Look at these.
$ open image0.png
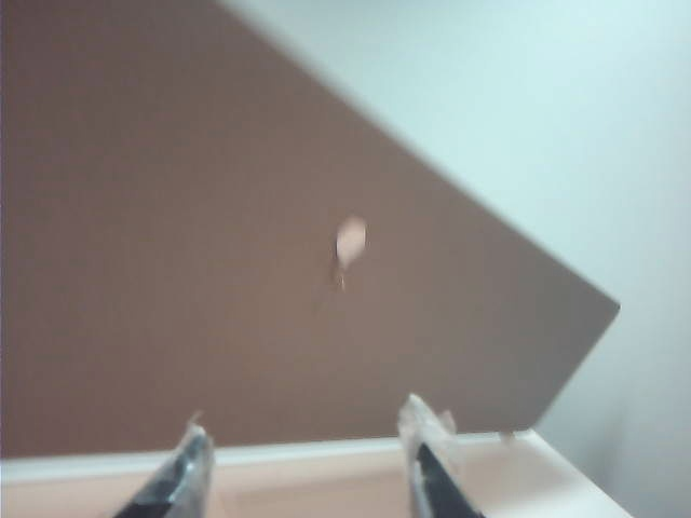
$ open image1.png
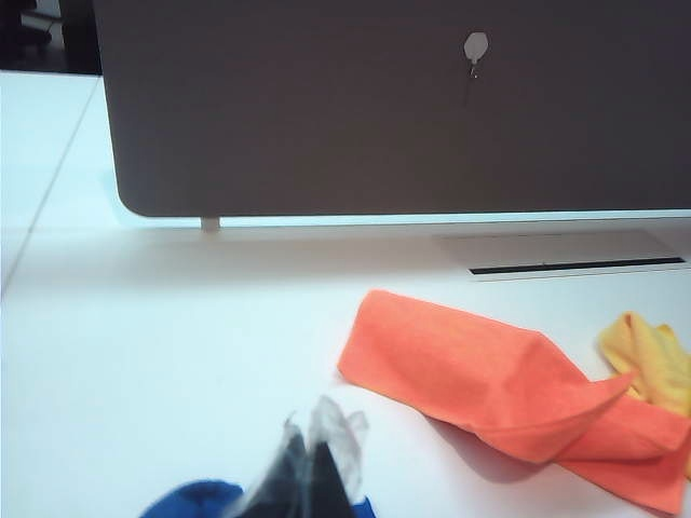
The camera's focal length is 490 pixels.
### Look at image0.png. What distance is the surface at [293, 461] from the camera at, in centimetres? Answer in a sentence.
Along the camera's viewing axis, the surface at [293, 461] is 55.3 centimeters out.

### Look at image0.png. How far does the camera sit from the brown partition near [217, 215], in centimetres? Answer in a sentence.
The camera is separated from the brown partition near [217, 215] by 33.1 centimeters.

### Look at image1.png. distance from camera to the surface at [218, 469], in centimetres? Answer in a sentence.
The camera is separated from the surface at [218, 469] by 35.6 centimeters.

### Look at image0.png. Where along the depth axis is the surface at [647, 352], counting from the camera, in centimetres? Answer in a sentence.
The photo places the surface at [647, 352] at a depth of 117.8 centimeters.

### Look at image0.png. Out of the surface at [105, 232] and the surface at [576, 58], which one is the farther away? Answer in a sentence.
Seen from the camera, of the surface at [105, 232] and the surface at [576, 58] the further one is the surface at [576, 58].

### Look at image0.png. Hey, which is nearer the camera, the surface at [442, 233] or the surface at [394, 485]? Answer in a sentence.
Measured from the camera, the closer of the surface at [442, 233] and the surface at [394, 485] is the surface at [442, 233].

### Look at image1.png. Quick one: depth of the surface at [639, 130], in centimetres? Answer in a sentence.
The range from the camera to the surface at [639, 130] is 74.2 centimeters.

